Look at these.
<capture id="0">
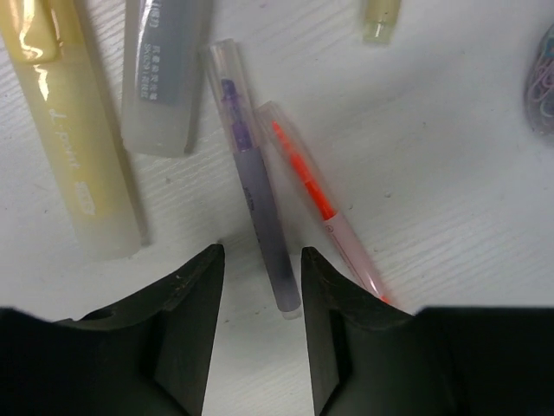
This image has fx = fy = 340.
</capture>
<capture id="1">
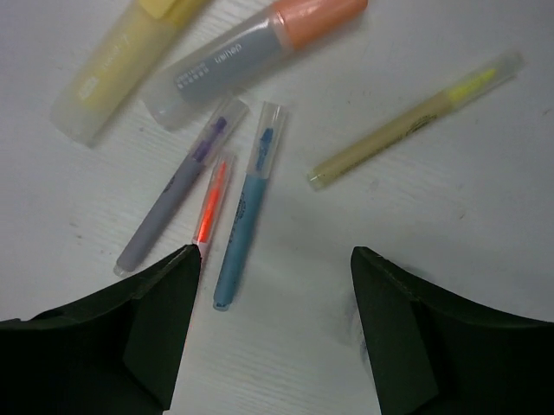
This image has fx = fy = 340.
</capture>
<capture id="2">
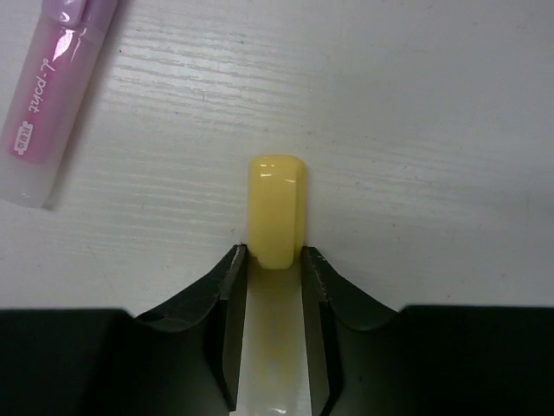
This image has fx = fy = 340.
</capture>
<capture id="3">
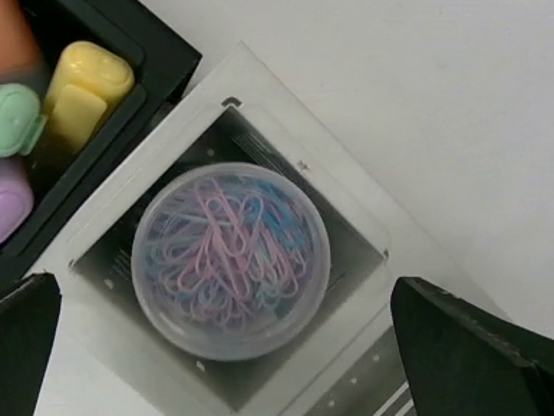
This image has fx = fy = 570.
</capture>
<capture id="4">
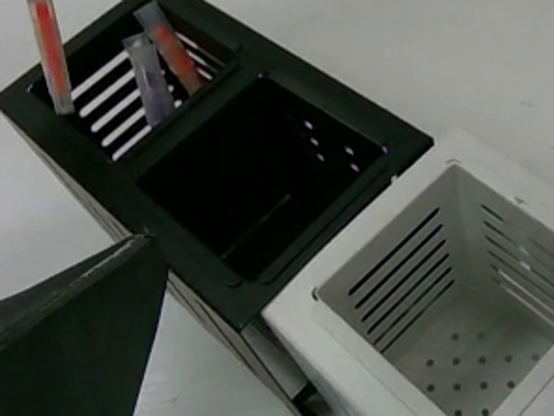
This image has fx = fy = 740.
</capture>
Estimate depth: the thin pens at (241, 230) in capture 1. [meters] Along the camera's viewing axis, the thin pens at (241, 230) in capture 1 is 0.186 metres out.
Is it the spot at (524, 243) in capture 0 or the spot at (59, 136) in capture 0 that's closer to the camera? Comparing the spot at (524, 243) in capture 0 with the spot at (59, 136) in capture 0, the nearer to the camera is the spot at (59, 136) in capture 0.
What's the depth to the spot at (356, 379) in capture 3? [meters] The spot at (356, 379) in capture 3 is at a depth of 0.311 metres.
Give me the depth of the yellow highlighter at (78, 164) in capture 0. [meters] The yellow highlighter at (78, 164) in capture 0 is at a depth of 0.119 metres.
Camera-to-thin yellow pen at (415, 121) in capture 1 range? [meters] The scene depth at the thin yellow pen at (415, 121) in capture 1 is 0.172 metres.
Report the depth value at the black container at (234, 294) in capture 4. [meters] The z-distance from the camera to the black container at (234, 294) in capture 4 is 0.274 metres.
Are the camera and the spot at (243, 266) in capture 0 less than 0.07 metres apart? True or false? False
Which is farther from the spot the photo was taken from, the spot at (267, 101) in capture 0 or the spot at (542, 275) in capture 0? Given the spot at (267, 101) in capture 0 and the spot at (542, 275) in capture 0, the farther one from the lens is the spot at (542, 275) in capture 0.
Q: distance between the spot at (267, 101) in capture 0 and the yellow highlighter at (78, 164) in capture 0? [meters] The distance from the spot at (267, 101) in capture 0 to the yellow highlighter at (78, 164) in capture 0 is 0.072 metres.
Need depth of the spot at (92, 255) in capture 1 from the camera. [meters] From where the picture was taken, the spot at (92, 255) in capture 1 is about 0.196 metres away.
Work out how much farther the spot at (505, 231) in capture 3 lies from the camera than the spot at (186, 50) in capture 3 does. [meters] Subtracting the depth of the spot at (186, 50) in capture 3 from that of the spot at (505, 231) in capture 3 gives 0.175 metres.
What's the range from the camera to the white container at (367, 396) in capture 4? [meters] From the lens, the white container at (367, 396) in capture 4 is about 0.242 metres away.
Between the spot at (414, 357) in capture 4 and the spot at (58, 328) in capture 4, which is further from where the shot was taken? Checking the spot at (58, 328) in capture 4 against the spot at (414, 357) in capture 4, the farther from the camera turns out to be the spot at (414, 357) in capture 4.
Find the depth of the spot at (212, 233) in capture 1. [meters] Looking through the camera, the spot at (212, 233) in capture 1 is about 0.192 metres away.
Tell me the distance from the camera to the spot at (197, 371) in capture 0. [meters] The range from the camera to the spot at (197, 371) in capture 0 is 0.101 metres.
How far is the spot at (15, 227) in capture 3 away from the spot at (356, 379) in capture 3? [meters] The distance of the spot at (15, 227) in capture 3 from the spot at (356, 379) in capture 3 is about 0.209 metres.
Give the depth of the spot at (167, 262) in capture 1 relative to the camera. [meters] The camera's distance to the spot at (167, 262) in capture 1 comes out to 0.123 metres.
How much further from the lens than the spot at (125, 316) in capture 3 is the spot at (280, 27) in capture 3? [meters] Taking the spot at (125, 316) in capture 3 as the reference, the spot at (280, 27) in capture 3 is farther away by 0.131 metres.
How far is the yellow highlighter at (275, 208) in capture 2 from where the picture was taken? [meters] Along the camera's viewing axis, the yellow highlighter at (275, 208) in capture 2 is 0.139 metres out.
